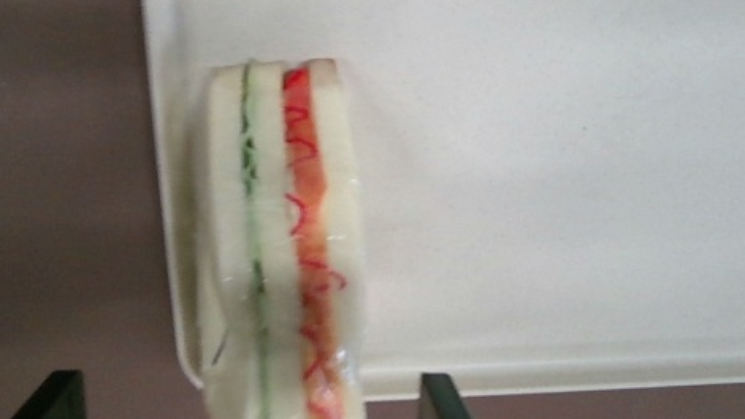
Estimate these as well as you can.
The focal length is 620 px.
Tell me the sideways offset of the sandwich located at [279, 291] relative to the end effector.

5 mm to the right.

how much further does the gripper need to advance to be level with the cream tray located at [552, 37]

Around 94 mm.

how far till the fingertips are even with the sandwich located at [279, 291]

Around 39 mm.

wrist cam says up or down from the gripper axis for the sandwich located at [279, 291]?

Up.

Sideways and up-down adjustment to point the claw at the cream tray located at [552, 37]?

111 mm to the right, then 97 mm up.

